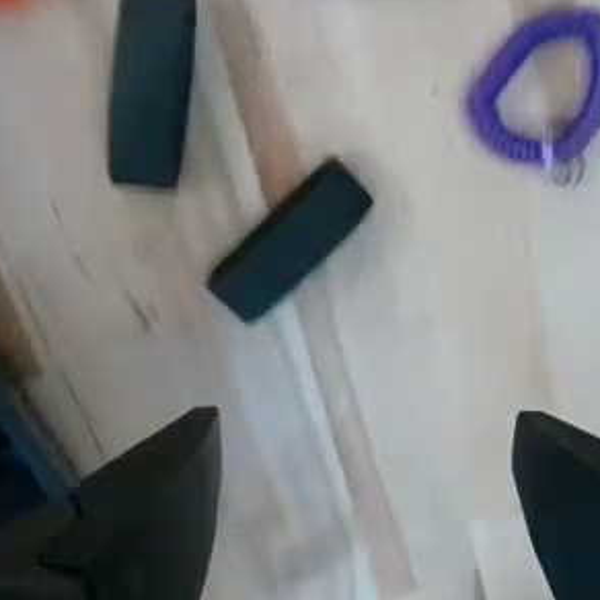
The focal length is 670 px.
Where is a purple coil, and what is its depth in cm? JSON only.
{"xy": [568, 23], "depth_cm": 21.5}
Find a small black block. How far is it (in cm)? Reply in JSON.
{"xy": [317, 216], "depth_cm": 21.1}
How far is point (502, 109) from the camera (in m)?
0.225
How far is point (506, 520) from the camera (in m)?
0.275
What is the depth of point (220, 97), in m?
0.208
